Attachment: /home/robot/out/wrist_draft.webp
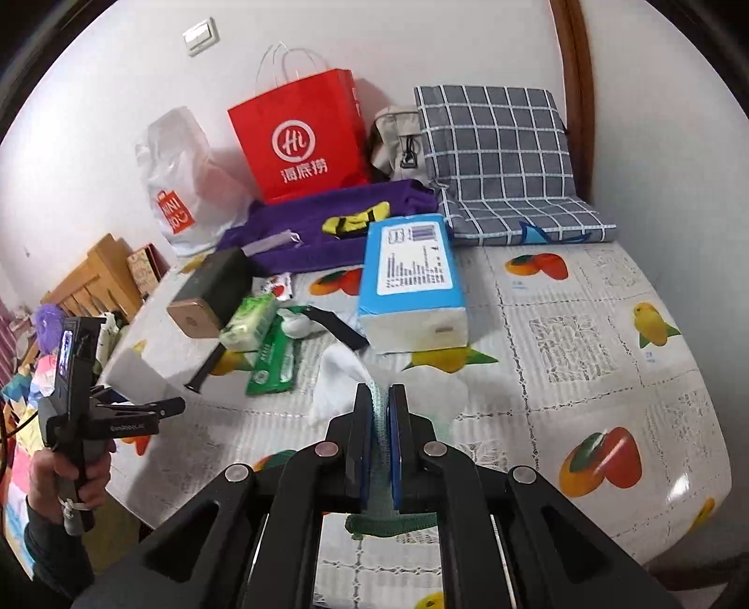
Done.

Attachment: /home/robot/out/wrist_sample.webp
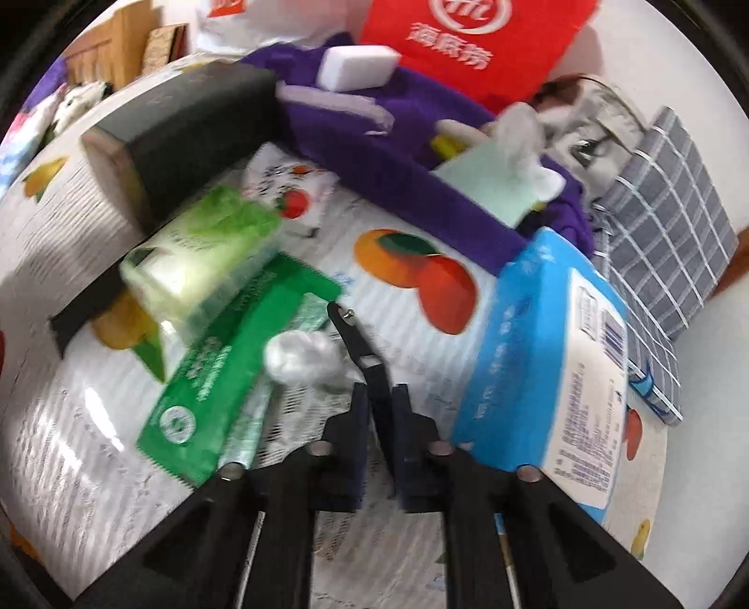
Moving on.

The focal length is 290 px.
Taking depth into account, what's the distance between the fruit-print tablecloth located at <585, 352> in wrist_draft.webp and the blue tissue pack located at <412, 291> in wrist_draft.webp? Just about 17.5 cm.
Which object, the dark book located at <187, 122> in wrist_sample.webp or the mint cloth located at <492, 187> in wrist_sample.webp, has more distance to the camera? The mint cloth, by depth.
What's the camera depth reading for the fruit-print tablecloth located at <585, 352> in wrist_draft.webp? It's roughly 21.9 cm from the lens.
